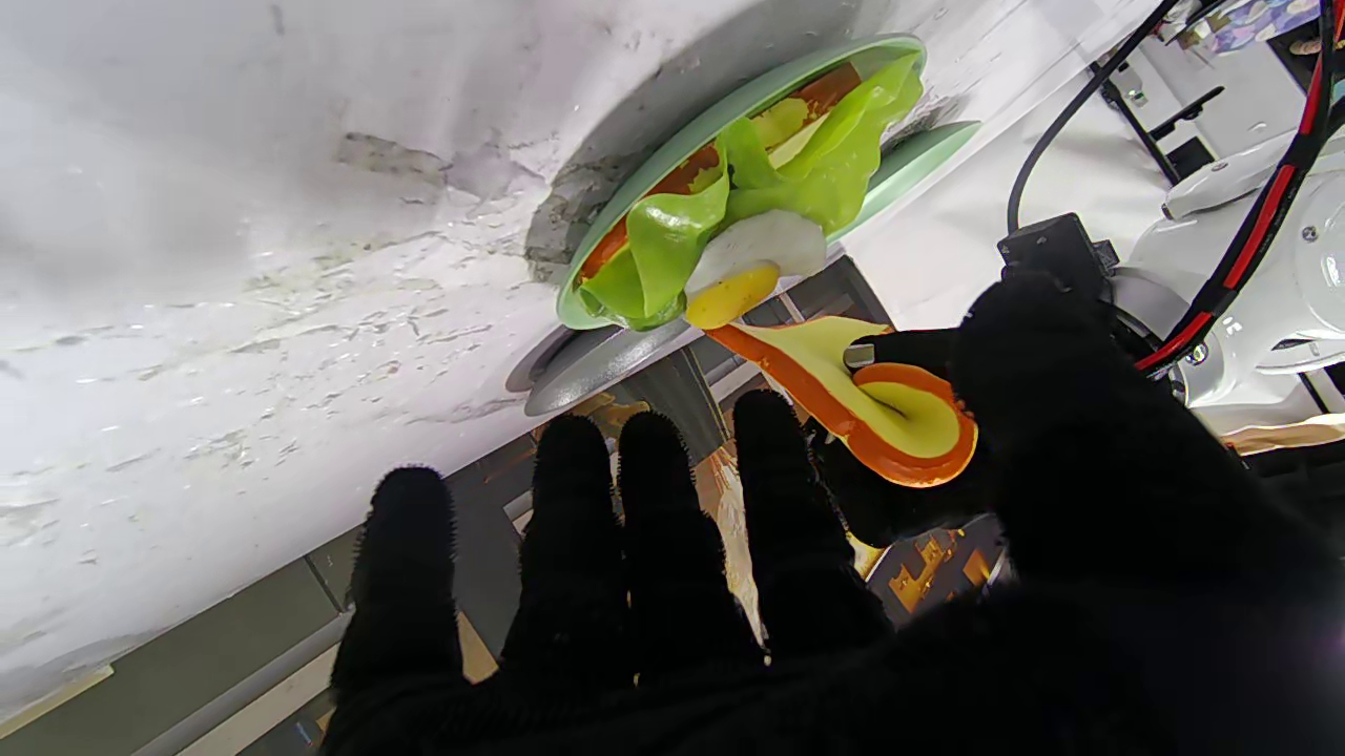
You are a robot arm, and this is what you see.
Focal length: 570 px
For this image, determine the depth of the plate at (782, 80). Tell me briefly. Estimated at 0.171 m.
what is distance of the egg at (768, 248) to the camera
Tell me briefly. 0.225 m, roughly.
What would the egg at (768, 248) measure tip to tip? Answer in a sentence. That's around 0.060 m.
